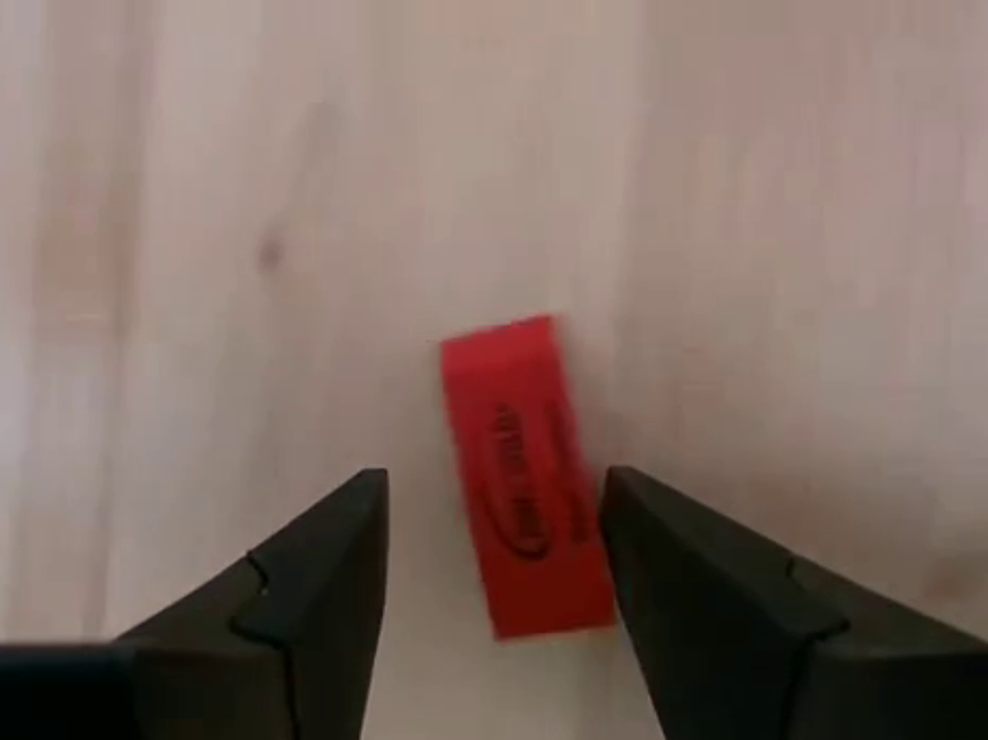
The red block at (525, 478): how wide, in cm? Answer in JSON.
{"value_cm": 1.9}
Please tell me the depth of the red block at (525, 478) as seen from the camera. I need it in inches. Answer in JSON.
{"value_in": 4.3}
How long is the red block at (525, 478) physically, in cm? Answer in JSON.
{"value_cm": 4.8}
